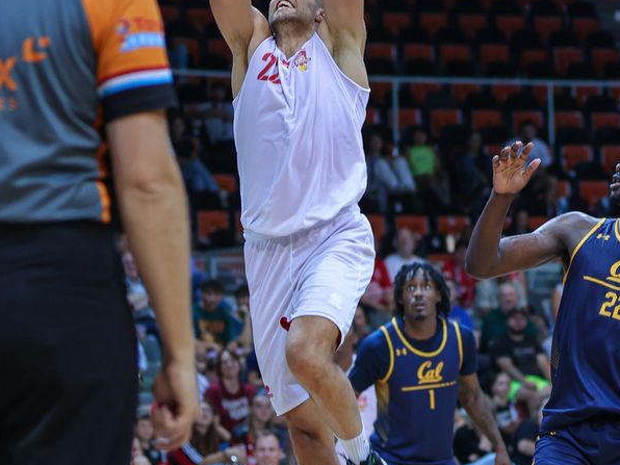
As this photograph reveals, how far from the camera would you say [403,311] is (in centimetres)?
1117

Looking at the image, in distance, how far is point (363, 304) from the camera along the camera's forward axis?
1902 cm

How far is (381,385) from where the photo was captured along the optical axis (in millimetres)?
11338

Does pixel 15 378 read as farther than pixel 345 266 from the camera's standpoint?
No

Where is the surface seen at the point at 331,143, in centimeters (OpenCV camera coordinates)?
(9, -38, 736)

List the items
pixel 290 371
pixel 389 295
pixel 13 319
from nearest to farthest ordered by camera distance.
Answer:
pixel 13 319, pixel 290 371, pixel 389 295

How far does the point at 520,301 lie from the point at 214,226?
3837mm

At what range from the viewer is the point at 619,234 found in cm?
753

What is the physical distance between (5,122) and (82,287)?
0.38 m

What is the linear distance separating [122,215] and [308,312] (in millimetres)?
3405

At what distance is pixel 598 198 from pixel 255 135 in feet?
52.7

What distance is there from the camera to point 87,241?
11.8 ft

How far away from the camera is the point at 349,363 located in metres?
14.7

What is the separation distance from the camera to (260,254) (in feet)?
24.5

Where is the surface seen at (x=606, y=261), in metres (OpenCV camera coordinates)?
(1.26, 0.12, 7.42)

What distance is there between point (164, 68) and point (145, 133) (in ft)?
0.53

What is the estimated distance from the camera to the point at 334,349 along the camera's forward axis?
7.07 meters

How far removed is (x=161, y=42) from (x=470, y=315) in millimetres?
15872

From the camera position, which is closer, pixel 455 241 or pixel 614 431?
pixel 614 431

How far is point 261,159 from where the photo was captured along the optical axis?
292 inches

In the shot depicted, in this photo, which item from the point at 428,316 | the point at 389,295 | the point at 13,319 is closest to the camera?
the point at 13,319

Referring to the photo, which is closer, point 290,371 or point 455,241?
point 290,371

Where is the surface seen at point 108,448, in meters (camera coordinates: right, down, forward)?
(-0.41, 0.45, 3.60)
